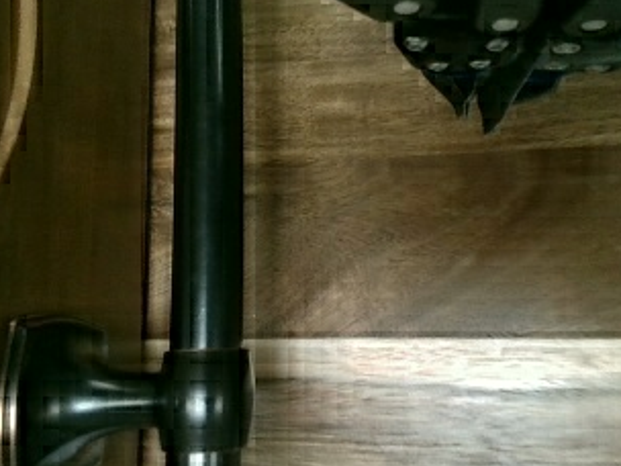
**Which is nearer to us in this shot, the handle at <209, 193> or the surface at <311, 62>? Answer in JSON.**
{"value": "handle at <209, 193>"}

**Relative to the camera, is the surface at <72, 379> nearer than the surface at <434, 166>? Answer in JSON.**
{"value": true}

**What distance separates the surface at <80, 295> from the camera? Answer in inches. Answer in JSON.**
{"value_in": 8.7}

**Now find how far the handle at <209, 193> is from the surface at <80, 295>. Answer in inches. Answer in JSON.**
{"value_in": 2.4}

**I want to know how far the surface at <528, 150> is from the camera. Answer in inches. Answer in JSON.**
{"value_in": 9.7}

